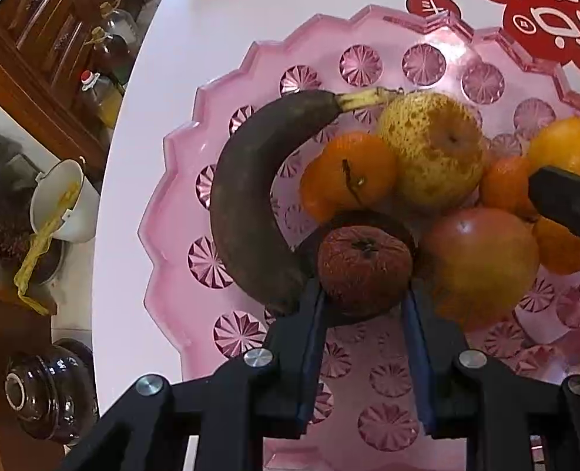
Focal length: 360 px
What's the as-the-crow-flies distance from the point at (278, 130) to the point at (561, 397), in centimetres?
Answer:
17.4cm
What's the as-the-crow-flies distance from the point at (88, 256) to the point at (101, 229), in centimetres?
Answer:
101.9cm
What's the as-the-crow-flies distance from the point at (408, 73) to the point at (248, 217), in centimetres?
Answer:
14.9cm
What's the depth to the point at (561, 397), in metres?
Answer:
0.058m
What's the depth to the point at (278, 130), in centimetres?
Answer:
18.9cm
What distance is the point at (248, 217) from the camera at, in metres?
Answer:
0.167m
